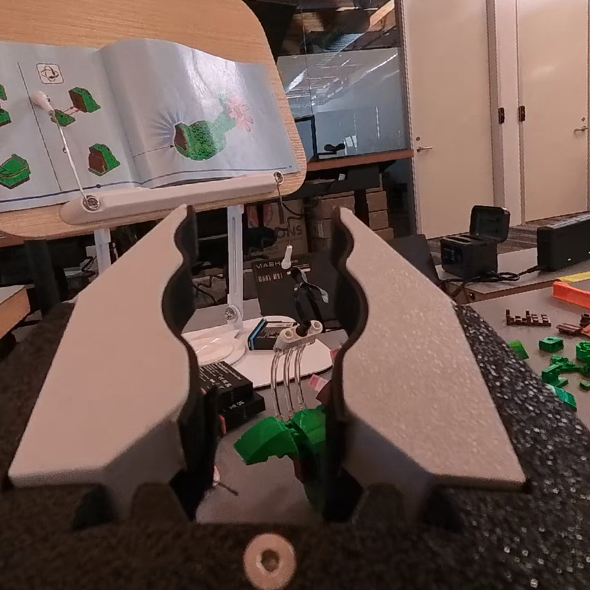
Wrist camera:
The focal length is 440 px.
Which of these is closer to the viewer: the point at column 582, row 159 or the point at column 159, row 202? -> point at column 159, row 202
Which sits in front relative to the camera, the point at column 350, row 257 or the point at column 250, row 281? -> point at column 350, row 257
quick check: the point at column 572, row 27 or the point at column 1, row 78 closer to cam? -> point at column 1, row 78
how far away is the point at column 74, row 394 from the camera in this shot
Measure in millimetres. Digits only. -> 73
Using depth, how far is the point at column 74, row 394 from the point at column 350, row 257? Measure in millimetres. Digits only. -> 67
